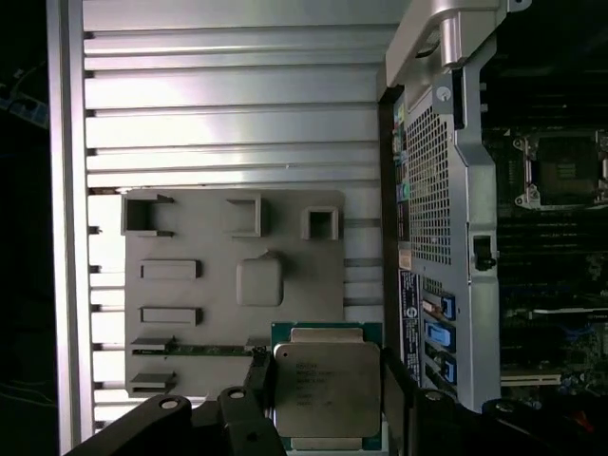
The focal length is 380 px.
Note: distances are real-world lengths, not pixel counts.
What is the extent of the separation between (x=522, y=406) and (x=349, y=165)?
29.9 cm

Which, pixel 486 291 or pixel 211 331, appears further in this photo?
pixel 211 331

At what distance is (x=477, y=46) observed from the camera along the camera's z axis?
8.43 inches

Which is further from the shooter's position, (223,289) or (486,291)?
(223,289)

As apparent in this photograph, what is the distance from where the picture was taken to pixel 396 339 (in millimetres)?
364

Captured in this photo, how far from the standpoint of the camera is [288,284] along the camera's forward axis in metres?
0.38

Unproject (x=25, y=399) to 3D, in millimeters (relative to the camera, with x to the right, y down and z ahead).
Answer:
(-910, 540, 1223)

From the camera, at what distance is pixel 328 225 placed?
362 millimetres

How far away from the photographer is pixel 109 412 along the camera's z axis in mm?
382

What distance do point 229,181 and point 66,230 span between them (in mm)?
175

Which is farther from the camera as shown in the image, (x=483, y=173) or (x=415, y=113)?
(x=415, y=113)

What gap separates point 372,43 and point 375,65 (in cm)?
2.2

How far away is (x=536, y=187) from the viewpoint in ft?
1.18

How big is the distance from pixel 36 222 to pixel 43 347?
1.330ft

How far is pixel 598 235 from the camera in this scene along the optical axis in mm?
361

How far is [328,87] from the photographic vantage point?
1.242 ft

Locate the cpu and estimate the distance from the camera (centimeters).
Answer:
(328, 389), 14.8 centimeters

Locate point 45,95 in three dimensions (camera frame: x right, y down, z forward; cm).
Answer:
(-81.4, -44.3, 117.8)
